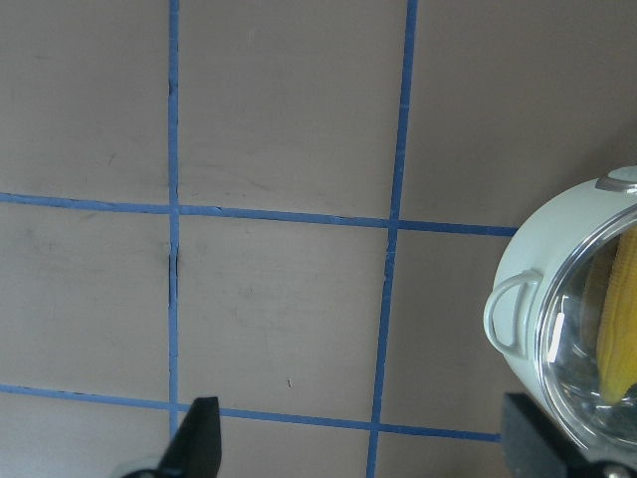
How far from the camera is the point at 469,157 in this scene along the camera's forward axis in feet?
1.551

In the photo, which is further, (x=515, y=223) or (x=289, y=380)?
(x=289, y=380)

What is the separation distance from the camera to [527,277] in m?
0.376

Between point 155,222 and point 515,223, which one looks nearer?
point 515,223

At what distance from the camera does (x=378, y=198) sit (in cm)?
48.8

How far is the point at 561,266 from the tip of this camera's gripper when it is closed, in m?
0.262

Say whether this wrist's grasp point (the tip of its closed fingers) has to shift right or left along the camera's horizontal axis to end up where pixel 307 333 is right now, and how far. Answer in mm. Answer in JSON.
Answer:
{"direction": "left", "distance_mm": 30}

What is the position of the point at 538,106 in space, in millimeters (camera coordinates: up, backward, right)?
(132, -458, 215)

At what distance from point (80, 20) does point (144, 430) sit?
0.472 m

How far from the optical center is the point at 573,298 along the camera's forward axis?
1.455 ft

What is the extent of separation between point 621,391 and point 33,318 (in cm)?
63.8

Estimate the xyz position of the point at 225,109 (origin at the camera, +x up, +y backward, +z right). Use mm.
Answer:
(136, -484, -102)

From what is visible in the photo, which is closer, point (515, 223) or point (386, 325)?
point (515, 223)

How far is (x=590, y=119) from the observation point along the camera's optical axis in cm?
45.6

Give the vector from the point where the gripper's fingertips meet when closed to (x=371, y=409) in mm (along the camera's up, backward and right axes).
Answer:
(-140, -371, 45)

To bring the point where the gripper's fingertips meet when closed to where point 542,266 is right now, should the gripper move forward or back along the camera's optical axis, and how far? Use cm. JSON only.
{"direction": "forward", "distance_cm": 21.5}

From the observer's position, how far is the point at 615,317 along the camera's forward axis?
0.417 metres

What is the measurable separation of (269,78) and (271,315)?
0.256 metres

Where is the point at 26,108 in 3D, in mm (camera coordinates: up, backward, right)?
(142, -502, -324)

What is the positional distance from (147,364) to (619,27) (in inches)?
24.22

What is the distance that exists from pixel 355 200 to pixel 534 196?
7.25 inches

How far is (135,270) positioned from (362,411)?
30.7 cm

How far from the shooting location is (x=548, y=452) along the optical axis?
0.376 ft

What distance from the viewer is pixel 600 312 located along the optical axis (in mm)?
431

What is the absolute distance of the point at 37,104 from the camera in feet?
1.640
